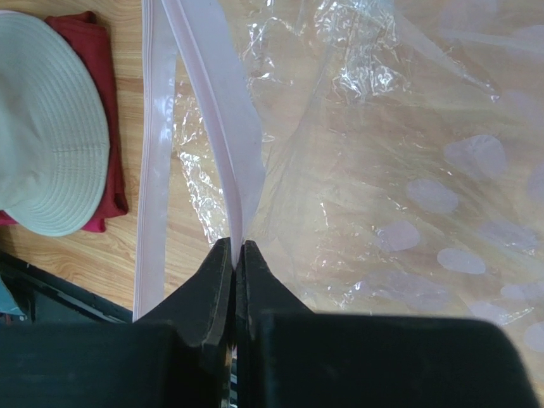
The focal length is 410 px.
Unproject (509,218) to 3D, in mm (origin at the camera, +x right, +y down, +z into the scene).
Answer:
(161, 10, 293)

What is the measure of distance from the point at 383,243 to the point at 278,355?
31.3cm

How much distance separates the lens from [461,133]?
29.2cm

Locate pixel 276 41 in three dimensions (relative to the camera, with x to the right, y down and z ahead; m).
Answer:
(0.003, -0.132, 0.331)

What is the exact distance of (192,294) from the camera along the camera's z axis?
0.302ft

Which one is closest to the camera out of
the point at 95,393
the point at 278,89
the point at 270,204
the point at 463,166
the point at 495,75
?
the point at 95,393

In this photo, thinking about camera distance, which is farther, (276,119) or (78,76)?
(78,76)

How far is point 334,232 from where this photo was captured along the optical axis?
0.35 meters

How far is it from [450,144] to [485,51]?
63 mm

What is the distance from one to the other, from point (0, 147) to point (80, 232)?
16.7 cm

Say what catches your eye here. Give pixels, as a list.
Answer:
- clear zip-top bag (453, 163)

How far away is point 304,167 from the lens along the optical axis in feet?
1.14

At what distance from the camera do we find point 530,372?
1.019ft

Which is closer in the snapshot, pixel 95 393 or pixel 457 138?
pixel 95 393

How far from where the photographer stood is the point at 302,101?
13.15 inches

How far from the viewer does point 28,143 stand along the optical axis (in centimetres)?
36.3

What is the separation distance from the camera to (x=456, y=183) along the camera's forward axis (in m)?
0.30

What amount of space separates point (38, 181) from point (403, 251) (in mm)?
337
